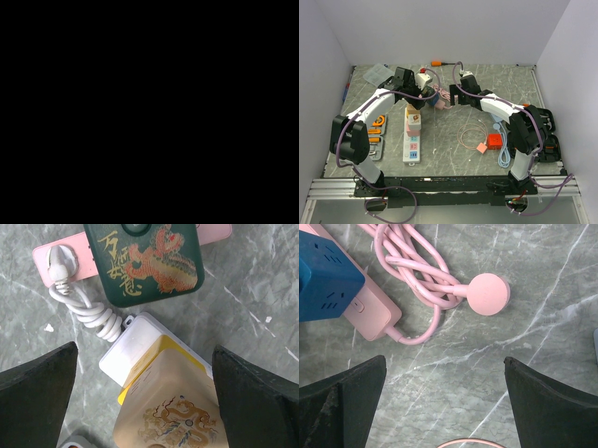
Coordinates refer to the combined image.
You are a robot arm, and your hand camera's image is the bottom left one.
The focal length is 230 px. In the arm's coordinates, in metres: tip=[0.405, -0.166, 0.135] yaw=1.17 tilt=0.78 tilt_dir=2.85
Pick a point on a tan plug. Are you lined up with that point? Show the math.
Tan plug: pixel (174, 404)
Where the gripper would land if lowered straight down: (156, 330)
Error right in the picture ≈ 0.020 m
Error up in the picture ≈ -0.026 m
Picture right, in the arm's axes = (cos(yaw), sin(yaw)) = (cos(1.17), sin(1.17)) = (0.390, 0.921)
Picture up, in the arm's axes = (-sin(yaw), cos(yaw)) = (-0.921, 0.390)
Move = error right × picture right + error up × picture up = 0.020 × (0.390, 0.921) + (-0.026) × (-0.921, 0.390) = (0.032, 0.008) m
Goal = tip + move = (0.405, -0.166) + (0.032, 0.008) = (0.437, -0.158) m
Distance to move = √(0.032² + 0.008²) = 0.033 m
Lined up (within 0.02 m)? 0.033 ≥ 0.02, so no
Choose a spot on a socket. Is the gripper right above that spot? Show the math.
Socket: pixel (133, 346)
Where the gripper would land if lowered straight down: (156, 330)
Error right in the picture ≈ -0.022 m
Error up in the picture ≈ -0.016 m
Picture right, in the arm's axes = (cos(yaw), sin(yaw)) = (cos(1.17), sin(1.17)) = (0.390, 0.921)
Picture up, in the arm's axes = (-sin(yaw), cos(yaw)) = (-0.921, 0.390)
Move = error right × picture right + error up × picture up = -0.022 × (0.390, 0.921) + (-0.016) × (-0.921, 0.390) = (0.006, -0.027) m
Goal = tip + move = (0.405, -0.166) + (0.006, -0.027) = (0.411, -0.193) m
Distance to move = √(0.006² + (-0.027)²) = 0.028 m
Lined up (within 0.02 m)? 0.028 ≥ 0.02, so no
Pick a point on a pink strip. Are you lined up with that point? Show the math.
Pink strip: pixel (86, 264)
Where the gripper would land if lowered straight down: (156, 330)
Error right in the picture ≈ -0.075 m
Error up in the picture ≈ 0.064 m
Picture right, in the arm's axes = (cos(yaw), sin(yaw)) = (cos(1.17), sin(1.17)) = (0.390, 0.921)
Picture up, in the arm's axes = (-sin(yaw), cos(yaw)) = (-0.921, 0.390)
Move = error right × picture right + error up × picture up = -0.075 × (0.390, 0.921) + 0.064 × (-0.921, 0.390) = (-0.088, -0.044) m
Goal = tip + move = (0.405, -0.166) + (-0.088, -0.044) = (0.317, -0.210) m
Distance to move = √((-0.088)² + (-0.044)²) = 0.098 m
Lined up (within 0.02 m)? 0.098 ≥ 0.02, so no
